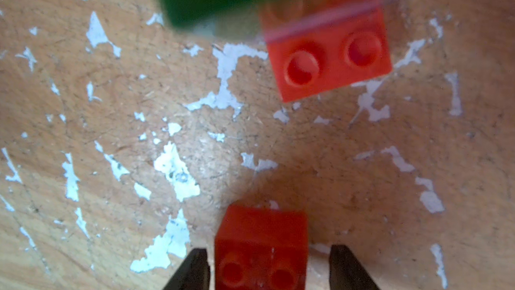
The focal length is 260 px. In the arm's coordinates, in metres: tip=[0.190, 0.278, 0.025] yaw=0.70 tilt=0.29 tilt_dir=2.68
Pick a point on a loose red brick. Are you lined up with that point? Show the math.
Loose red brick: pixel (261, 272)
Going straight down, the gripper lands at: (270, 261)
Offset right in the picture ~ -0.002 m
Offset up in the picture ~ 0.003 m
Picture right, in the arm's axes = (cos(yaw), sin(yaw)) = (cos(0.70), sin(0.70)) = (0.765, 0.644)
Picture up, in the arm's axes = (-sin(yaw), cos(yaw)) = (-0.644, 0.765)
Move = offset right * picture right + offset up * picture up = -0.002 * (0.765, 0.644) + 0.003 * (-0.644, 0.765) = (-0.003, 0.001) m
Target = tip + move = (0.190, 0.278) + (-0.003, 0.001) = (0.187, 0.279) m
Distance to move = sqrt((-0.003)**2 + 0.001**2) = 0.003 m
Lined up (within 0.02 m)? 0.003 < 0.02, so yes
